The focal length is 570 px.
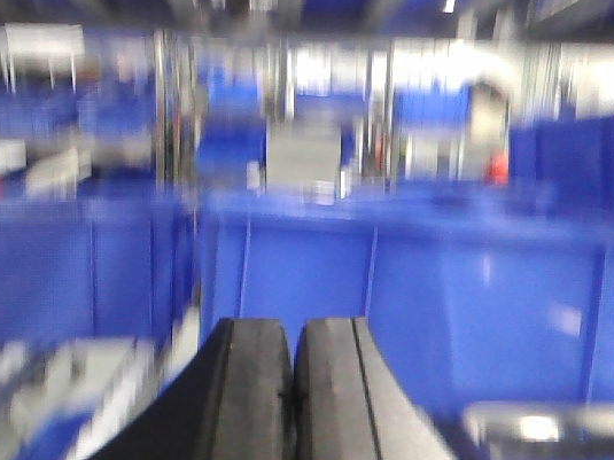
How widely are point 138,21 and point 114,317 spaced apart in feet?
1.893

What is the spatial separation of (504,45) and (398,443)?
115.6 centimetres

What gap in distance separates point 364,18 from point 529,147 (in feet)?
1.241

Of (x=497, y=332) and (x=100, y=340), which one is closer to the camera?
(x=497, y=332)

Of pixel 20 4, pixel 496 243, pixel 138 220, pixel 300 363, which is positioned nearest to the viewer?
pixel 300 363

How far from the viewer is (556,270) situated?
0.485m

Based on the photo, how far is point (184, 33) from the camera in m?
0.997

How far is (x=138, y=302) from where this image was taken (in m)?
0.670

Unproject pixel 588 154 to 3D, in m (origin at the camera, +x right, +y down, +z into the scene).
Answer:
(0.448, -0.122, 0.928)

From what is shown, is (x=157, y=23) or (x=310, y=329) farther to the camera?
(x=157, y=23)

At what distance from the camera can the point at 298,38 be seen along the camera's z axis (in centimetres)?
104.7

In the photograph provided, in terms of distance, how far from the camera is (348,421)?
0.080 m

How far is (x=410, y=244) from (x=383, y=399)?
39.5 cm

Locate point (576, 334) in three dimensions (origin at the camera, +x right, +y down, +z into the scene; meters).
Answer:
(0.225, 0.086, 0.497)

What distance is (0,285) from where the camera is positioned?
643mm

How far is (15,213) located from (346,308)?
1.338 ft

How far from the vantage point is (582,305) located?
1.617ft

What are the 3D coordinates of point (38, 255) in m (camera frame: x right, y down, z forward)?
(-0.306, 0.029, 0.644)

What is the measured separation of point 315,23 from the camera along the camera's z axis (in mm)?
1036

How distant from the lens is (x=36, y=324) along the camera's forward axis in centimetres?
65.4

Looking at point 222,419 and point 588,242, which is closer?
point 222,419

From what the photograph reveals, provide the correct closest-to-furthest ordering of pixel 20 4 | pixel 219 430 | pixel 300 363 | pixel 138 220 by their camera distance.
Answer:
pixel 219 430, pixel 300 363, pixel 138 220, pixel 20 4

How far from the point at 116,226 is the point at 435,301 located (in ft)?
1.234
